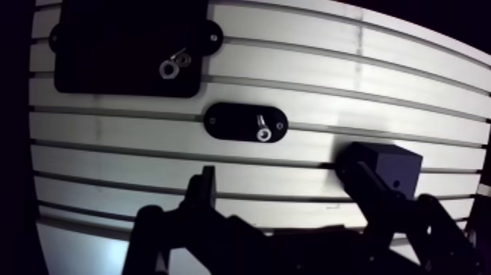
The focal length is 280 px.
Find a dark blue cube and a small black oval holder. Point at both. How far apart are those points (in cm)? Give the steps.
Dark blue cube: at (387, 168), depth ≈ 29.9 cm
Small black oval holder: at (245, 122), depth ≈ 34.0 cm
Gap in the image plane ≈ 17.9 cm
Depth gap = 34.0 - 29.9 = 4.1 cm
Straight-line distance = √(gap in the image plane² + depth gap²) = √(17.9² + 4.1²) = 18.4 cm
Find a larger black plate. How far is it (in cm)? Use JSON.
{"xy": [128, 48], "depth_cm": 32.0}
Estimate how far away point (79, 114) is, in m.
0.34
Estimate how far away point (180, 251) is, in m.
0.37
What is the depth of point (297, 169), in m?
0.37
